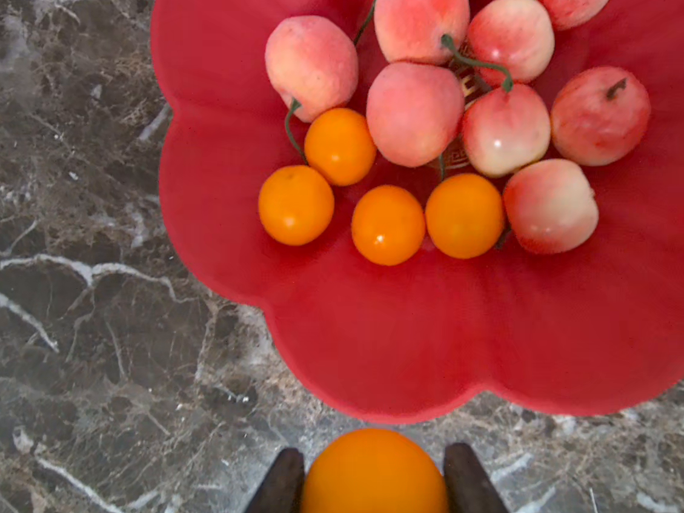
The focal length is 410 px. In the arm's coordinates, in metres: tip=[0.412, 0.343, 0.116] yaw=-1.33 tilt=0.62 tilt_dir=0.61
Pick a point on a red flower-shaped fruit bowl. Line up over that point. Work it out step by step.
Red flower-shaped fruit bowl: pixel (550, 353)
Going straight down, the gripper lands at: (377, 469)
Offset right in the image ≈ 0.048 m
Offset up in the image ≈ 0.018 m
Image right, in the arm's axes = (cos(yaw), sin(yaw)) = (cos(-1.33), sin(-1.33)) = (0.238, -0.971)
Image up, in the arm's axes = (-sin(yaw), cos(yaw)) = (0.971, 0.238)
Move = offset right * image right + offset up * image up = 0.048 * (0.238, -0.971) + 0.018 * (0.971, 0.238) = (0.029, -0.042) m
Goal = tip + move = (0.412, 0.343) + (0.029, -0.042) = (0.441, 0.301) m
Distance to move = sqrt(0.029^2 + (-0.042)^2) = 0.051 m
Lined up to begin with (within 0.02 m)? 0.051 >= 0.02, so no
